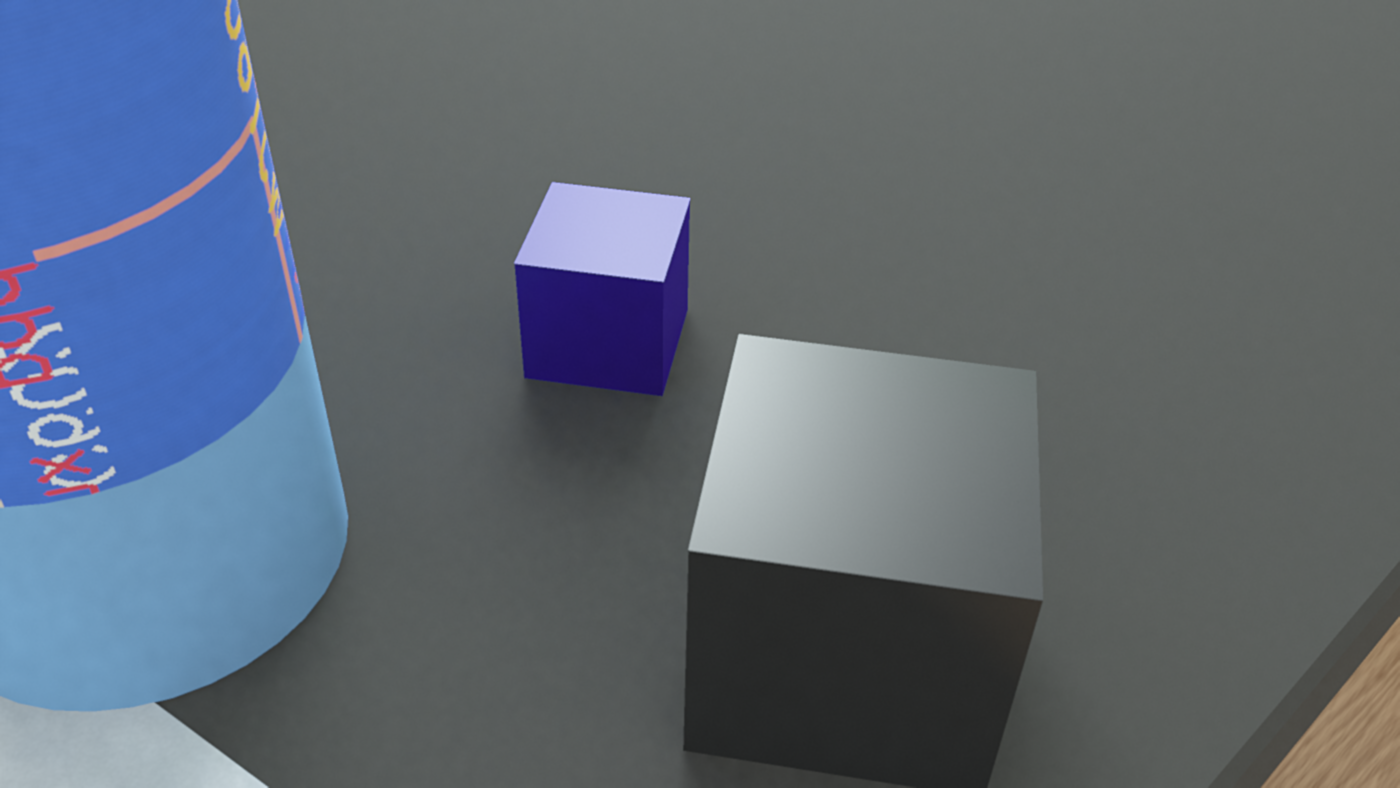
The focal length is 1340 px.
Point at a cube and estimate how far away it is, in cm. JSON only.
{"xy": [864, 564], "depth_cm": 15.3}
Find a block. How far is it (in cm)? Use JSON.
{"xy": [604, 288], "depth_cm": 22.0}
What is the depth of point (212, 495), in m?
0.169
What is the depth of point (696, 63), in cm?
32.5
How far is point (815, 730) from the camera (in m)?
0.172
